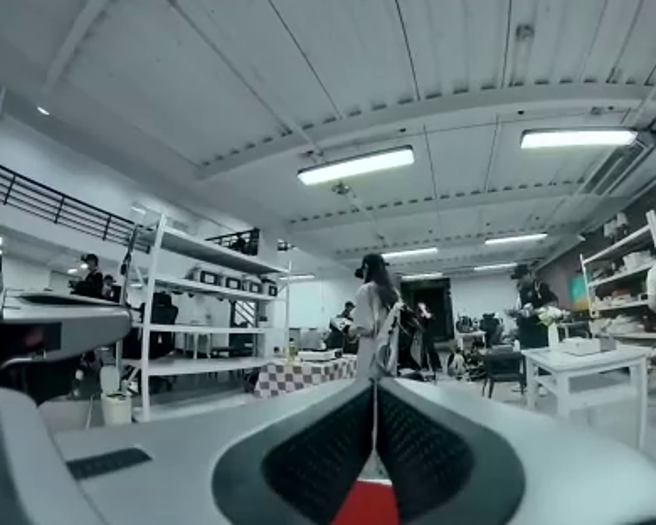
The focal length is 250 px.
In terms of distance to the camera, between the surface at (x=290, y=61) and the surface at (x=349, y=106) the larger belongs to the surface at (x=349, y=106).
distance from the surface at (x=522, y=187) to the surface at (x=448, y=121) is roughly 202 cm
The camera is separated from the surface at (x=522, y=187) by 308 cm.
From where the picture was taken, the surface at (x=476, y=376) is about 396 cm away.
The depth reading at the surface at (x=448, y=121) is 213 cm.
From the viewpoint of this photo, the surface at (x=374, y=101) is 201 cm away.
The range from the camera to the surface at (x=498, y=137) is 219 cm.
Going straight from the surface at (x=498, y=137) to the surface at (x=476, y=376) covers 402 cm.
